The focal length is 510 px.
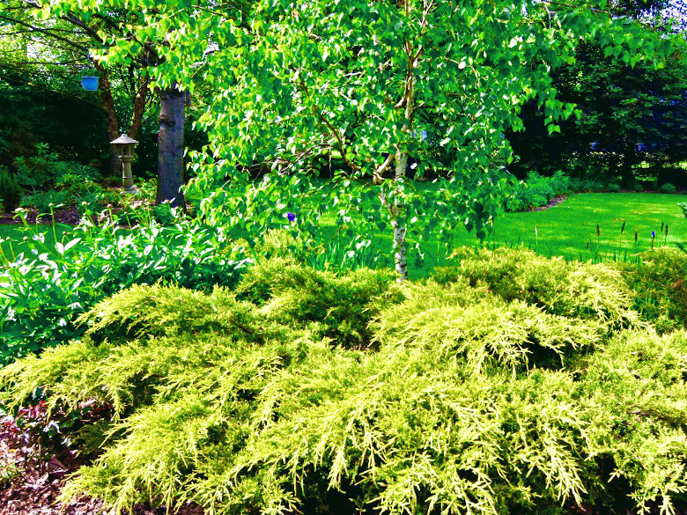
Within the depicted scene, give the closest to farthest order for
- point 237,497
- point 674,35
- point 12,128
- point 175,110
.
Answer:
point 237,497 → point 674,35 → point 175,110 → point 12,128

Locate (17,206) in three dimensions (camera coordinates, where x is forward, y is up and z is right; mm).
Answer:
(9633, 926, -5838)

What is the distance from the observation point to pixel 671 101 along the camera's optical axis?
1645 centimetres

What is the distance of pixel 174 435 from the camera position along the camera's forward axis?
6.67 feet

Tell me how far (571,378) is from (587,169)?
16710 mm

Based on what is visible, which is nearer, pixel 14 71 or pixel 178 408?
pixel 178 408

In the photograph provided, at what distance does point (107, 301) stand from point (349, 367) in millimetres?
1335

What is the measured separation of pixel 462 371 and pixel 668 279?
1.81 m

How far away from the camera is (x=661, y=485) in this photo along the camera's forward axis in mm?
1616

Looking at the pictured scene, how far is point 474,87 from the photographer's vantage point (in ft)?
10.9

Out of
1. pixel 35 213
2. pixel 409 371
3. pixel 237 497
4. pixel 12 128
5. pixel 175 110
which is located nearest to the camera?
pixel 237 497

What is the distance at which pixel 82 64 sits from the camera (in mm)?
13938

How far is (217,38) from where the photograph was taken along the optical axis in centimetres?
357

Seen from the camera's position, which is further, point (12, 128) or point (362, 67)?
point (12, 128)

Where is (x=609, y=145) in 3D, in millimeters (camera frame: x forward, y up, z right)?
(16850, 3831, 9128)

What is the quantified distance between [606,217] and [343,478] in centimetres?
946

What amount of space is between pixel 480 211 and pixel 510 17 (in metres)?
1.19

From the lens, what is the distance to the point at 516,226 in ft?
27.9

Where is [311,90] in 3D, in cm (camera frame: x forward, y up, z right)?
(327, 107, -20)

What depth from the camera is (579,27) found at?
9.36 feet

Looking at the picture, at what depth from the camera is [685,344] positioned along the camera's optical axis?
2299mm

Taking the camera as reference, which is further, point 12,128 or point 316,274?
point 12,128

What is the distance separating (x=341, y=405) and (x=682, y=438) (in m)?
1.20
